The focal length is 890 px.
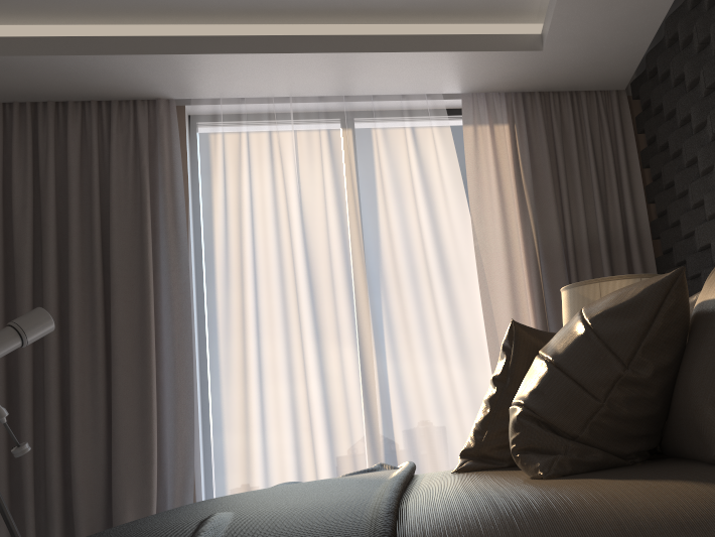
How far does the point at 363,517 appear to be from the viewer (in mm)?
1394

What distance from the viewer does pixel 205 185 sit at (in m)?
4.63

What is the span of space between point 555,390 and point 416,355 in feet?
8.96

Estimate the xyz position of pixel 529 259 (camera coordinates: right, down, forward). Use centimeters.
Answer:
(90, -5, 460)

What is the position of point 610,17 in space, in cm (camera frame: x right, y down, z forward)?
(116, -116, 394)

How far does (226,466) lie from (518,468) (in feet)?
7.96

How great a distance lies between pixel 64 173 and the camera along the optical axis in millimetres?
4605

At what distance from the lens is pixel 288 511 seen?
1552 millimetres

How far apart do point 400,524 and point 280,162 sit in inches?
134

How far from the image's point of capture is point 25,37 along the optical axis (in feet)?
13.5

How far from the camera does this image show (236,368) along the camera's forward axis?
445 cm

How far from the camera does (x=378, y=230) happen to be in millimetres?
4646

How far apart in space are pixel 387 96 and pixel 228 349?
1.57 meters

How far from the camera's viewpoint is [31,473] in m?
4.22

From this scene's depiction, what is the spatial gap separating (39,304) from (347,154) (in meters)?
1.64

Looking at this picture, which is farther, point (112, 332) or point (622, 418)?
point (112, 332)

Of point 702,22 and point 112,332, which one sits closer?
point 702,22

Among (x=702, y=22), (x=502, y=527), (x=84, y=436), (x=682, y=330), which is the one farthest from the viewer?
(x=84, y=436)

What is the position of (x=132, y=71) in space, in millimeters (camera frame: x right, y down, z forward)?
(-1031, -920, 4307)

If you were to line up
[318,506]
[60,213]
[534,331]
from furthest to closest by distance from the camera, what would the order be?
[60,213] → [534,331] → [318,506]

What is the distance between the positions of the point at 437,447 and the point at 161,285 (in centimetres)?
158

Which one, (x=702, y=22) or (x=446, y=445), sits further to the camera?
(x=446, y=445)

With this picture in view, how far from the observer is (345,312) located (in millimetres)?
4619
